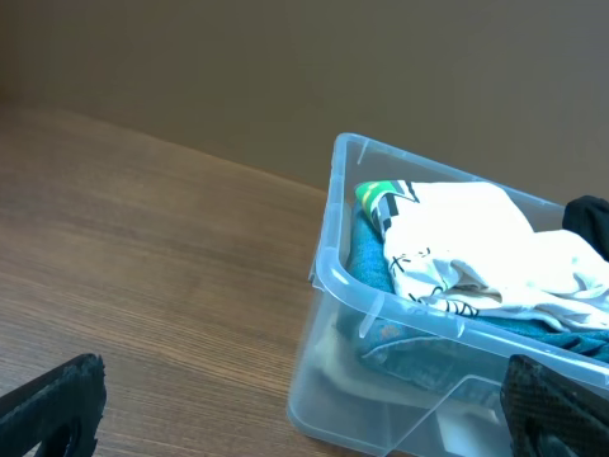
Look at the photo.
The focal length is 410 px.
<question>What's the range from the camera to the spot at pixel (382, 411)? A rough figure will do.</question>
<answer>about 25 cm</answer>
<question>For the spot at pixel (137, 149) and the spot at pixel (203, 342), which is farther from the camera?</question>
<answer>the spot at pixel (137, 149)</answer>
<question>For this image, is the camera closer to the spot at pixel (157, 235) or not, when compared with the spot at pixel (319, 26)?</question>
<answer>yep</answer>
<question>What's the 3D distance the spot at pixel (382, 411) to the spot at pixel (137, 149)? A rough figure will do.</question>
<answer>about 47 cm</answer>
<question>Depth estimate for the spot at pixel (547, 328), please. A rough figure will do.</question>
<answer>about 24 cm</answer>
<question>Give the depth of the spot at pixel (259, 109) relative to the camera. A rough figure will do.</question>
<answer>about 58 cm</answer>
